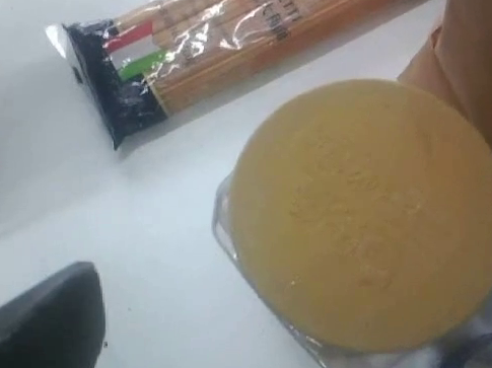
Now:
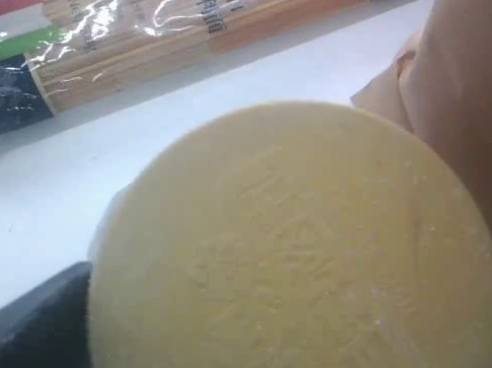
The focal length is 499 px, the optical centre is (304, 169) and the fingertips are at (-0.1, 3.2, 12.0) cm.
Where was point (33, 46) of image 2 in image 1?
[149, 66]
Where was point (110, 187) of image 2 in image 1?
[215, 167]
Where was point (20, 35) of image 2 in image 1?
[139, 60]
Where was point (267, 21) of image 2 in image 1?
[321, 26]
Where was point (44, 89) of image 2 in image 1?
[160, 97]
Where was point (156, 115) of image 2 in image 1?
[243, 109]
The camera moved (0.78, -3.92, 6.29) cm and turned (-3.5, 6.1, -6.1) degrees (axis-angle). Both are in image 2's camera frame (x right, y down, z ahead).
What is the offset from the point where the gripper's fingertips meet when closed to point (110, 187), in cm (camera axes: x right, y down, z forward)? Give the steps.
Match in image 1: (215, 167)
Lens distortion: small
With the camera's turn undone = (215, 167) rotated by (3.5, -6.1, 6.1) degrees = (161, 123)
Shift in y = 123 - 187 = -64 px
Pixels from centre = 123 - 169 = -46 px
Depth = (focal length · move down - pixels from centre · move ahead) / shift = (499 · (-3.92) - (-46) · 6.29) / (-64) = (-1956.08 - (-289.34)) / (-64) = -1666.74 / (-64) = 26.0 cm
Right of the camera = (x - centre x) · depth / focal length = (110 - 304) · 26.0 / 499 = -10.1 cm
Down from the camera = (y - centre y) · depth / focal length = (187 - 169) · 26.0 / 499 = 0.9 cm
Offset = (right, down, depth) - fingertips = (-10.1, 0.9, 26.0) - (-0.1, 3.2, 12.0) = (-10.0, -2.3, 14.0) cm
If I closed now, would that point be between the fingertips? no
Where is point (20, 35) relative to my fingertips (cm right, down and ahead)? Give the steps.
Match in image 1: (139, 60)
Lens distortion: small
With the camera's turn undone = (139, 60) rotated by (3.5, -6.1, 6.1) degrees = (90, 1)
Shift in x = 90 - 20 = 70 px
Pixels from centre = 90 - 304 = -214 px
Depth = (focal length · move right - pixels from centre · move ahead) / shift = (499 · 0.78 - (-214) · 6.29) / 70 = (389.22 - (-1346.06)) / 70 = 1735.28 / 70 = 24.8 cm
Right of the camera ≈ -13.9 cm
Down from the camera ≈ -6.6 cm
Offset = (right, down, depth) - fingertips = (-13.9, -6.6, 24.8) - (-0.1, 3.2, 12.0) = (-13.8, -9.8, 12.8) cm
If I closed now, would that point be between the fingertips? no
